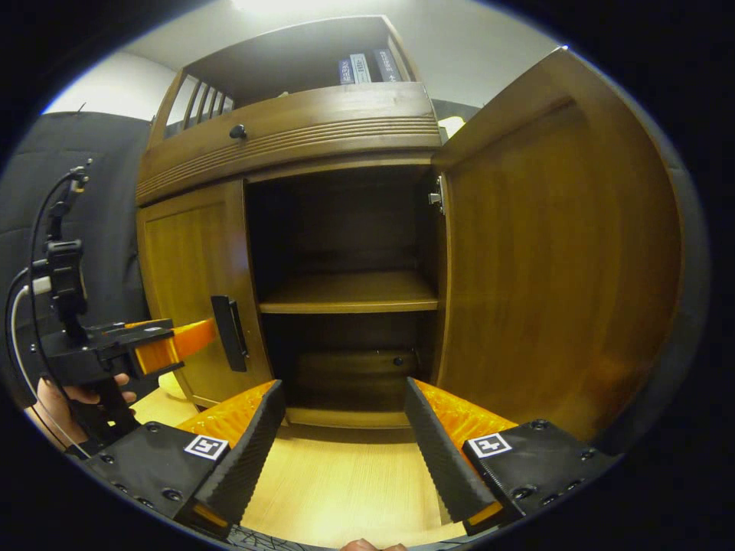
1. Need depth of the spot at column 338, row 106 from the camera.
around 0.230 m
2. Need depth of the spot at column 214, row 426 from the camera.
around 0.073 m
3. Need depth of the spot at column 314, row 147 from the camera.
around 0.237 m
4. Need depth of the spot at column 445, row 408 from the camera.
around 0.104 m
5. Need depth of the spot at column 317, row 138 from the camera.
around 0.235 m
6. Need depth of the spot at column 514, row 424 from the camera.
around 0.077 m
